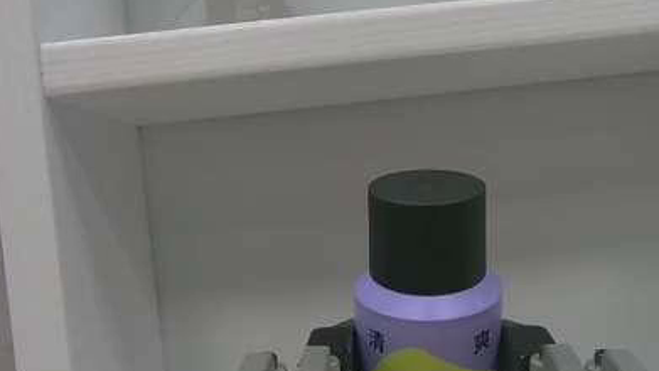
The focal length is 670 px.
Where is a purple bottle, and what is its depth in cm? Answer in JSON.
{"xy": [427, 299], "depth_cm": 18.1}
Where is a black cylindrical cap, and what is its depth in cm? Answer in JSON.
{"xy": [427, 213], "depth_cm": 17.5}
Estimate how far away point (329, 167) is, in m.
0.308
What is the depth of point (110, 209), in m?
0.260
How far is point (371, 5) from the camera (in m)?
0.306
